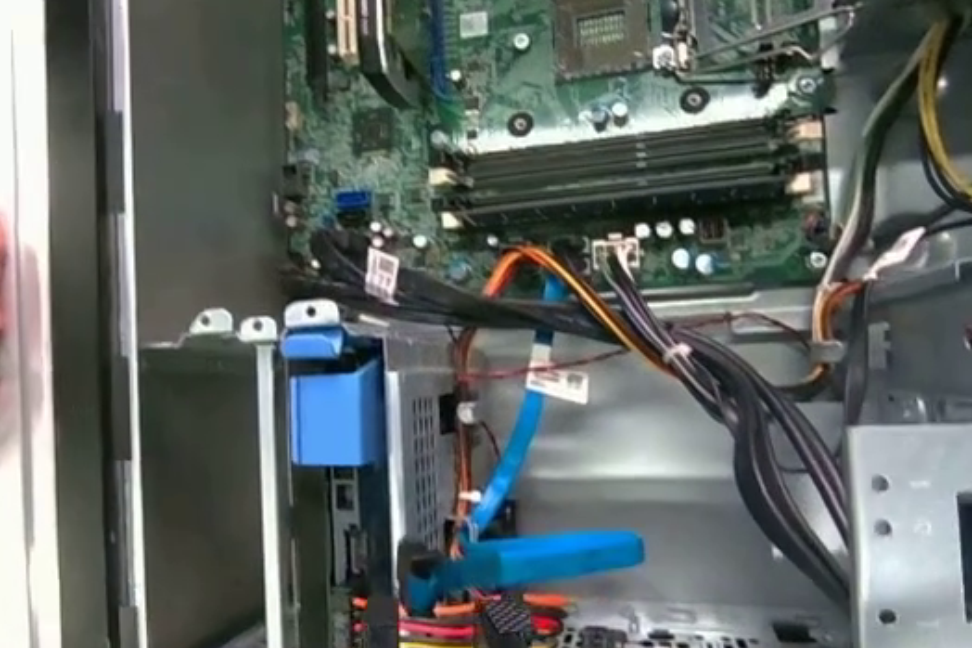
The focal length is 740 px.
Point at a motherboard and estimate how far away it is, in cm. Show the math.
Pixel: (575, 77)
Opposite edges: (287, 87), (829, 94)
Span in the image = sqrt((829 - 287)^2 + (94 - 87)^2) = 542 px
True span: about 24.8 cm
Depth = focal length * true span / span in the image = 740 * 24.8 / 542 = 33.9 cm
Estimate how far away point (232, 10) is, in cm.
32.6
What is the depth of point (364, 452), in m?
0.21
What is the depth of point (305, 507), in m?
0.22
